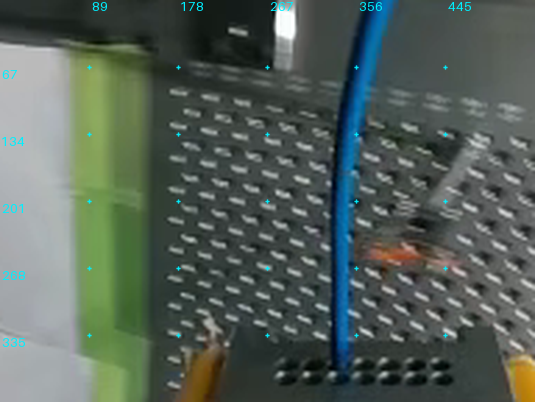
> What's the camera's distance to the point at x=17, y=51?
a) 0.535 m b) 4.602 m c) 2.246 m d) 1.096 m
a
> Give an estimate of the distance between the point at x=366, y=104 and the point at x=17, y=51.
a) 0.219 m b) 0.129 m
a
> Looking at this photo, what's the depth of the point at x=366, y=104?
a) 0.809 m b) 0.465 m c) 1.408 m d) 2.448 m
b
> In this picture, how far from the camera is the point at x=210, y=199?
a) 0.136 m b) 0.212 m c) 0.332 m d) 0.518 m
d
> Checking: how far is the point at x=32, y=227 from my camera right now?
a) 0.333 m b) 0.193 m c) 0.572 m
c
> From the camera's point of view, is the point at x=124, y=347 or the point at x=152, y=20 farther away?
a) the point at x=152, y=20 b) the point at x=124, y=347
b
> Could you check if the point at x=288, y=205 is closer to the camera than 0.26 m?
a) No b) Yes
a
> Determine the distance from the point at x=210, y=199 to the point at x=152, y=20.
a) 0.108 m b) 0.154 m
a
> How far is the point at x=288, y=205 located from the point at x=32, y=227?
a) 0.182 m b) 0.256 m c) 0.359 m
a
